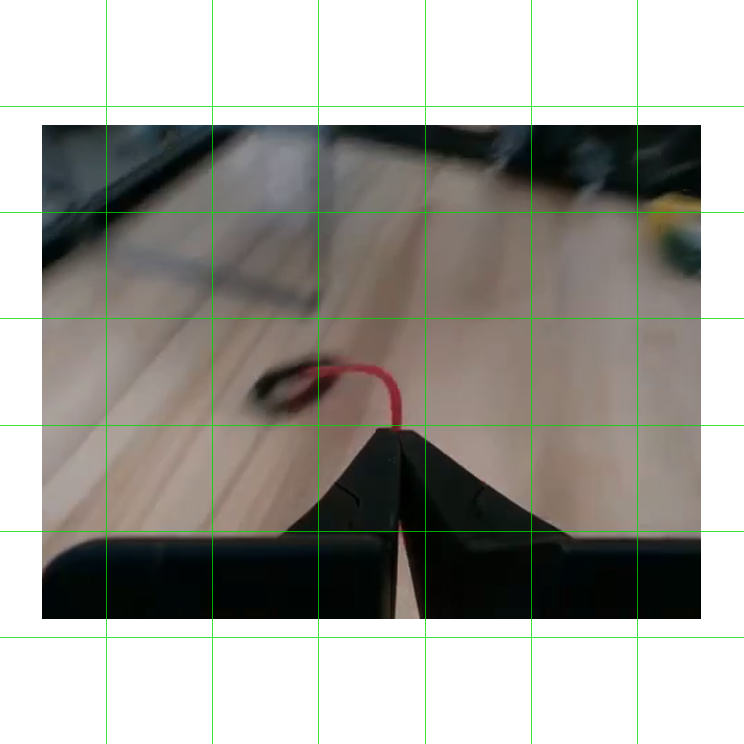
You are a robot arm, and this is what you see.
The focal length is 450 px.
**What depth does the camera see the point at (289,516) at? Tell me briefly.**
Depth: 22.5 centimeters.

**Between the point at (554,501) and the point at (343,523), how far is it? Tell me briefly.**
It's about 21.7 centimeters.

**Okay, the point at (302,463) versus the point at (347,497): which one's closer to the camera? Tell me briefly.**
The point at (347,497), it seems.

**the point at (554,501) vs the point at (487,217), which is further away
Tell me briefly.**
The point at (487,217) is further away.

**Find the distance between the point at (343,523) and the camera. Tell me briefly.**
The point at (343,523) sits about 6.2 centimeters away.

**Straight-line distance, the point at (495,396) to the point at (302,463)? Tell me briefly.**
About 13.2 centimeters apart.

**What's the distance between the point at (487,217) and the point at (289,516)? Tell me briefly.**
Straight line: 34.3 centimeters.

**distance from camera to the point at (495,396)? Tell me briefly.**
29.1 centimeters from the camera.

